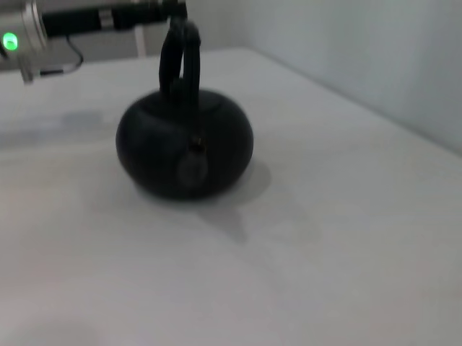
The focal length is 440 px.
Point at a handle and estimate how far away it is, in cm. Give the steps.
Position in the image: (183, 39)
Edges: (178, 90), (182, 19)
Apparent size = sqrt((182 - 178)^2 + (90 - 19)^2) = 71 px
True size ≈ 5.7 cm
Depth = focal length * true size / apparent size = 440 * 5.7 / 71 = 35.3 cm
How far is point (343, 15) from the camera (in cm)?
58.5
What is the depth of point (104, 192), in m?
0.419
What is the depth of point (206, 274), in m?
0.320
